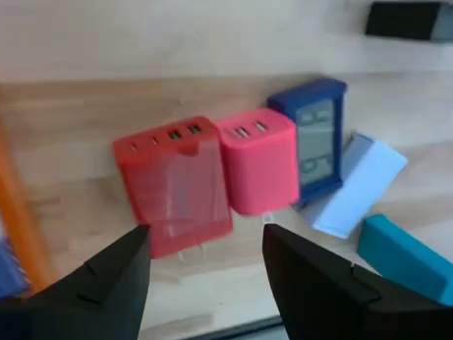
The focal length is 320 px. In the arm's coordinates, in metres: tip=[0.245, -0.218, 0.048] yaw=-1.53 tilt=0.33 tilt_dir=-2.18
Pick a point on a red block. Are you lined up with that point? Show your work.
Red block: at (173, 187)
Going straight down, the gripper lands at: (184, 185)
Offset right in the image: about -0.005 m
Offset up in the image: about 0.000 m
Image right, in the arm's axes = (cos(yaw), sin(yaw)) = (cos(-1.53), sin(-1.53)) = (0.041, -0.999)
Image up, in the arm's axes = (-sin(yaw), cos(yaw)) = (0.999, 0.041)
Move = offset right * image right + offset up * image up = -0.005 * (0.041, -0.999) + 0.000 * (0.999, 0.041) = (0.000, 0.005) m
New position = tip + move = (0.245, -0.218) + (0.000, 0.005) = (0.245, -0.213) m
Distance to move = sqrt(0.000^2 + 0.005^2) = 0.005 m
Lined up (within 0.02 m)? 0.005 < 0.02, so yes
